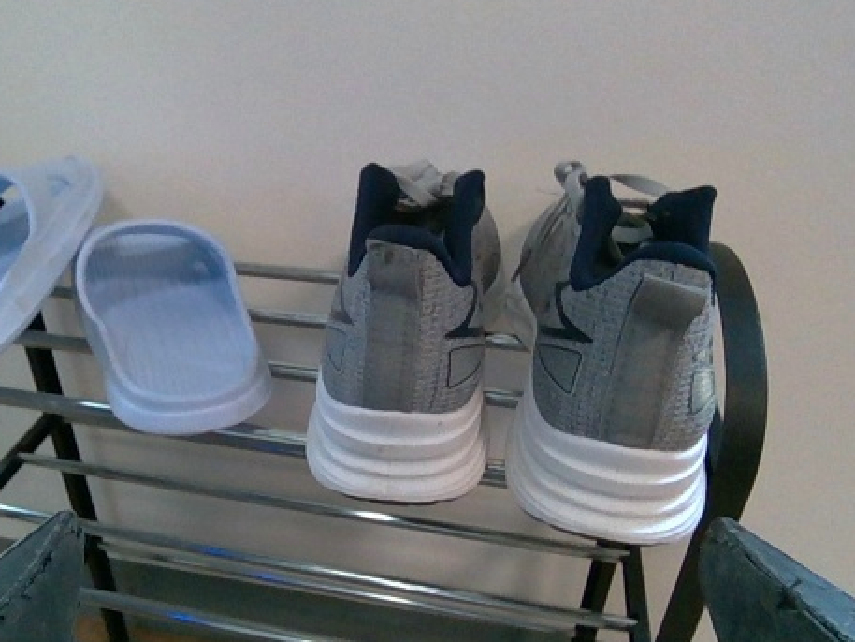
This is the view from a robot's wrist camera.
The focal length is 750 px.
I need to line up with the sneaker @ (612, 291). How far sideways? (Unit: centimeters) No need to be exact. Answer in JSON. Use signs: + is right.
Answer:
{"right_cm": 9}
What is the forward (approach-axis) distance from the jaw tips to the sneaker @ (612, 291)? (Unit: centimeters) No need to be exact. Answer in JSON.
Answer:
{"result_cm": 17}
